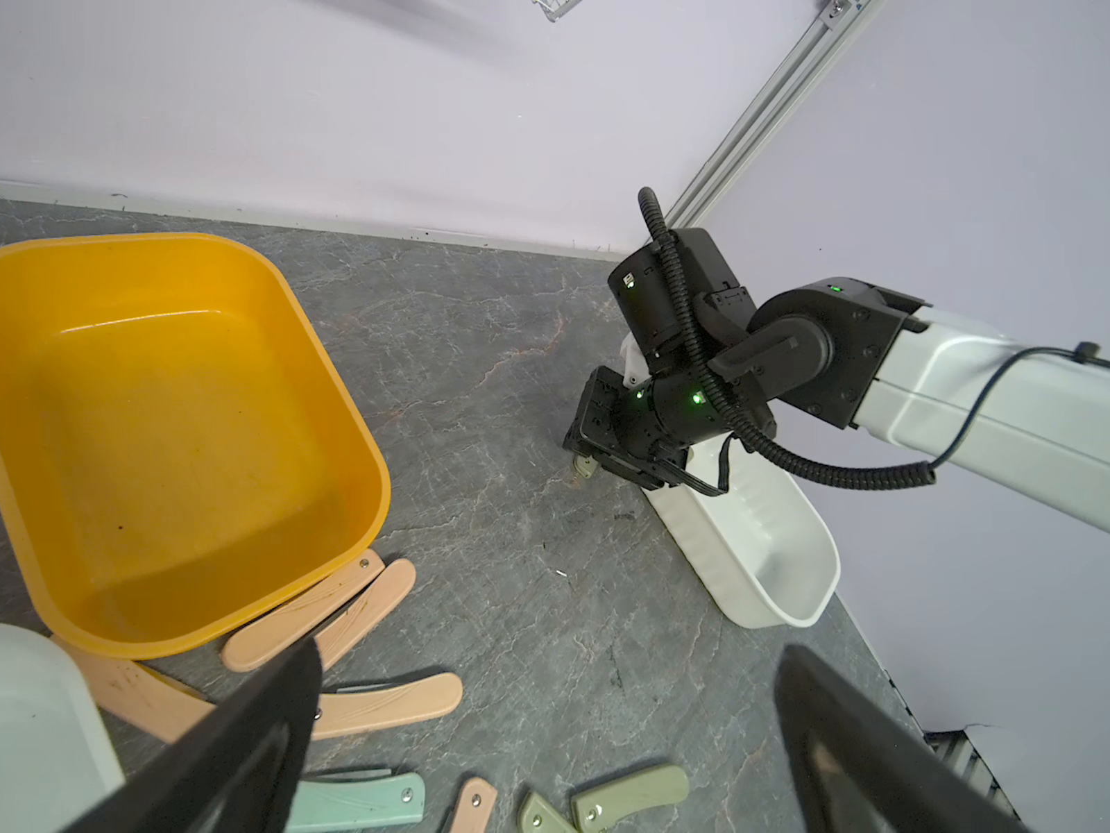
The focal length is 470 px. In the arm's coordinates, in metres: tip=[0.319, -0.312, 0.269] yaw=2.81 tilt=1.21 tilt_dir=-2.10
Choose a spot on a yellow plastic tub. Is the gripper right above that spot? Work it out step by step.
Yellow plastic tub: pixel (177, 443)
Spot straight below the gripper: (326, 772)
Error right in the image ≈ -0.140 m
Error up in the image ≈ 0.162 m
Image right, in the arm's axes = (cos(yaw), sin(yaw)) = (cos(2.81), sin(2.81)) = (-0.946, 0.326)
Image up, in the arm's axes = (-sin(yaw), cos(yaw)) = (-0.326, -0.946)
Move = error right × image right + error up × image up = -0.140 × (-0.946, 0.326) + 0.162 × (-0.326, -0.946) = (0.080, -0.199) m
Goal = tip + move = (0.319, -0.312) + (0.080, -0.199) = (0.399, -0.511) m
Distance to move = √(0.080² + (-0.199)²) = 0.214 m
Lined up (within 0.02 m)? 0.214 ≥ 0.02, so no
